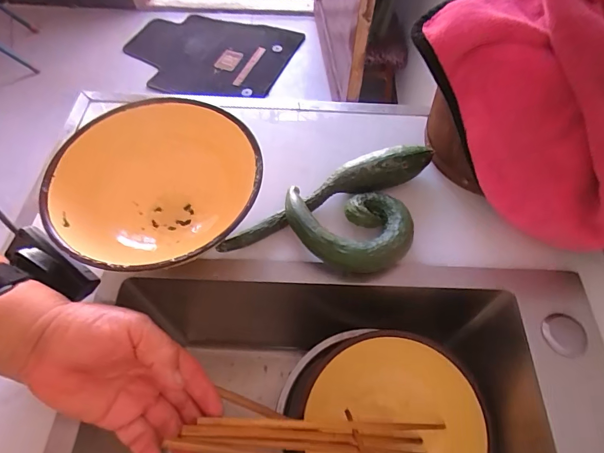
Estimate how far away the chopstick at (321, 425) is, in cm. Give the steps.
Endpoints: (196, 420), (445, 428)
Physical size ≈ 22.8 cm
Size in pixels = √((445 − 196)² + (428 − 420)²) = 249 px
Focal length ≈ 400 px
Depth = focal length × physical size ÷ size in pixels = 400 × 22.8 ÷ 249 = 36.6 cm
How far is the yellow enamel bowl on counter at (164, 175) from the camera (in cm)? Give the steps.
Endpoints: (41, 185), (260, 185)
Physical size ≈ 20.5 cm
Size in pixels = 260 − 41 = 219 px
Depth = focal length × physical size ÷ size in pixels = 400 × 20.5 ÷ 219 = 37.4 cm
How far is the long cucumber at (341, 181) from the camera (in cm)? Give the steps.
Endpoints: (216, 246), (432, 158)
Physical size ≈ 23.8 cm
Size in pixels = √((432 − 216)² + (246 − 158)²) = 233 px
Depth = focal length × physical size ÷ size in pixels = 400 × 23.8 ÷ 233 = 40.9 cm
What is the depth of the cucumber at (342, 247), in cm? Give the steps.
Endpoints: (286, 218), (413, 227)
Physical size ≈ 12.1 cm
Size in pixels = √((413 − 286)² + (227 − 218)²) = 127 px
Depth = focal length × physical size ÷ size in pixels = 400 × 12.1 ÷ 127 = 38.1 cm
